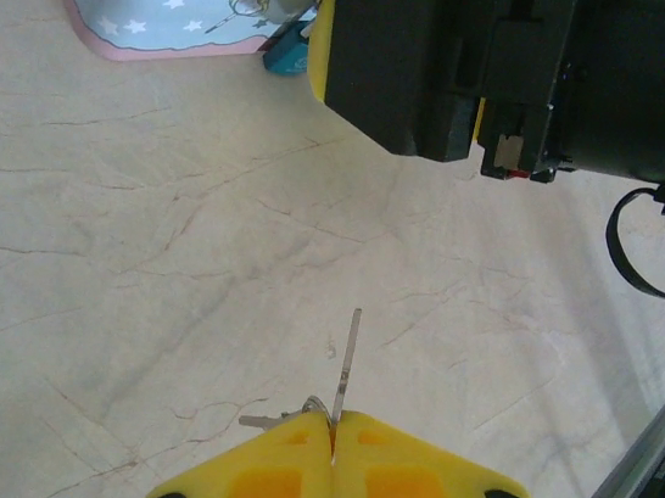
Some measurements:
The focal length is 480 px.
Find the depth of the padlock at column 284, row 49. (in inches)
7.8 inches.

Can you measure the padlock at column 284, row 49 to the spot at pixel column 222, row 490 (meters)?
0.177 meters.

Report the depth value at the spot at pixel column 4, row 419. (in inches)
5.0 inches.

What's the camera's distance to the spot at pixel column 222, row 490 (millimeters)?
65 millimeters.

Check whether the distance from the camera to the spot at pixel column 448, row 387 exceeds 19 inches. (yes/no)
No.

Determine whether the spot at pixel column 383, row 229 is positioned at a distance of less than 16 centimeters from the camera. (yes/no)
No.

